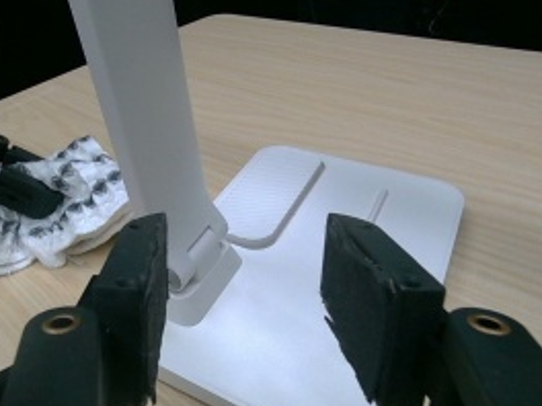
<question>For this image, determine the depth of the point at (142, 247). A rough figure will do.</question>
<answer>About 8 cm from the camera.</answer>
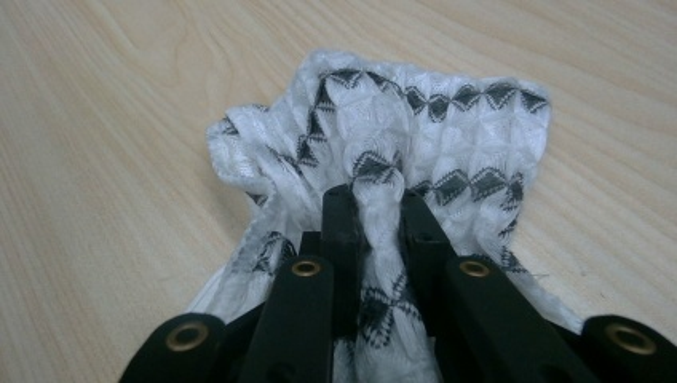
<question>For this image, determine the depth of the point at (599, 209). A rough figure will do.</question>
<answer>About 11 cm from the camera.</answer>
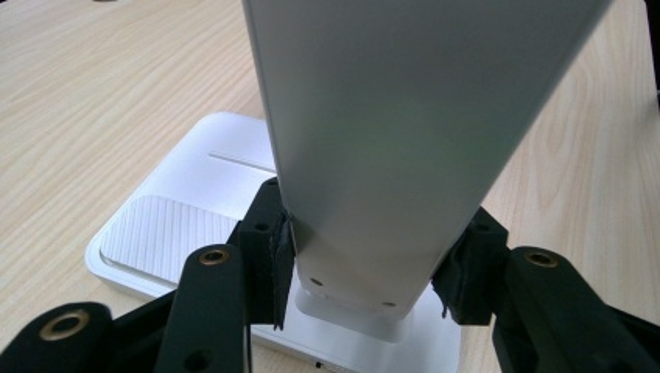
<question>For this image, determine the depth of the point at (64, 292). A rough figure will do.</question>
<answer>About 16 cm from the camera.</answer>
